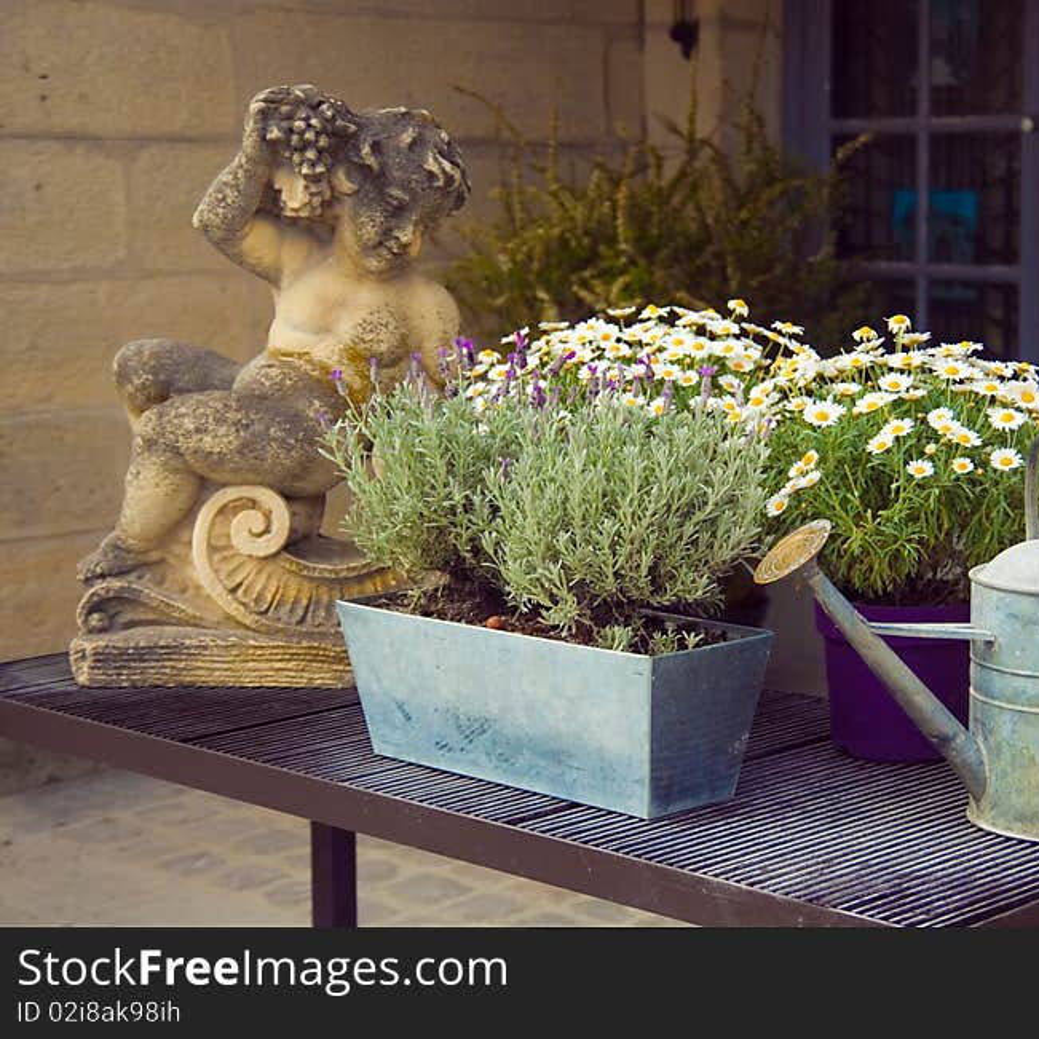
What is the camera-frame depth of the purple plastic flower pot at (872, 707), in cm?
242.6
